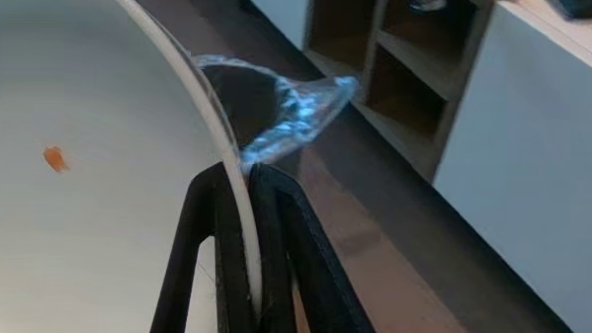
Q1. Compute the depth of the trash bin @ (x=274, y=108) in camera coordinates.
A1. ~32.9 in

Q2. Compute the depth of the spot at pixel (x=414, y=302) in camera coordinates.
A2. ~38.2 in

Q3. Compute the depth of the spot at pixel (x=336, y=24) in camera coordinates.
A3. ~46.7 in

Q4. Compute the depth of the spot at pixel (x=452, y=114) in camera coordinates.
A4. ~35.5 in

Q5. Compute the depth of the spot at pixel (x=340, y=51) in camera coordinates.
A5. ~46.7 in

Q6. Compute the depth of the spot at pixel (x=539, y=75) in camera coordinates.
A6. ~29.7 in

